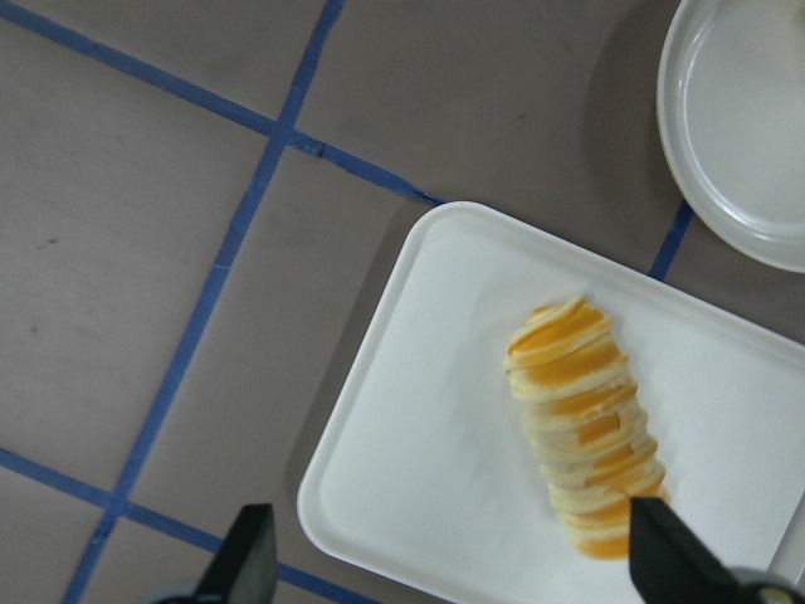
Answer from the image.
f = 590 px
the bread at x=585, y=422 left/right of gripper:
right
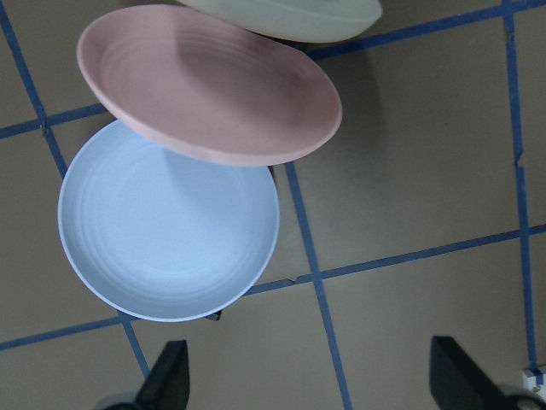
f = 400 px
the plate at x=169, y=232 left/right of gripper:
left
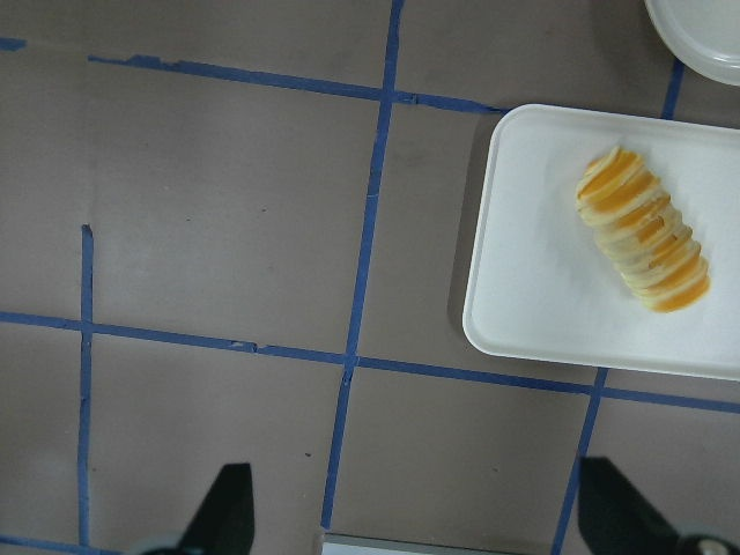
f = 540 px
the plate at x=546, y=300 left/right of gripper:
right
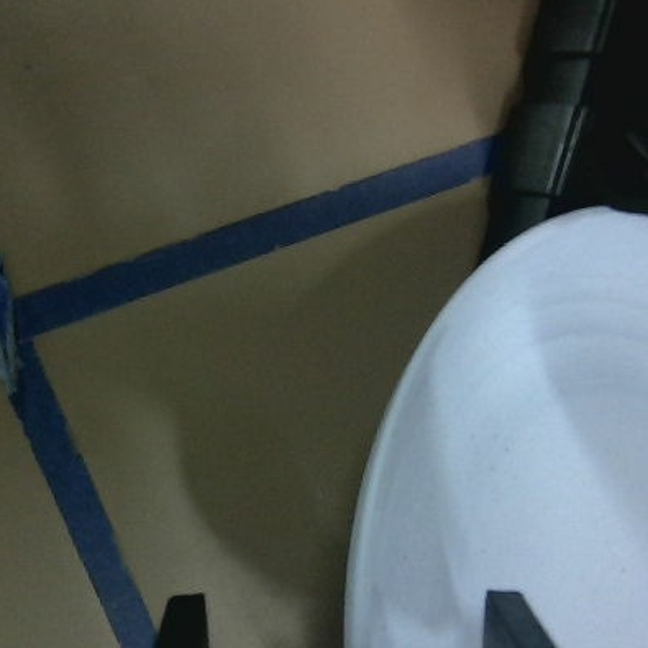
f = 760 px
the plate at x=588, y=450 left/right of gripper:
right
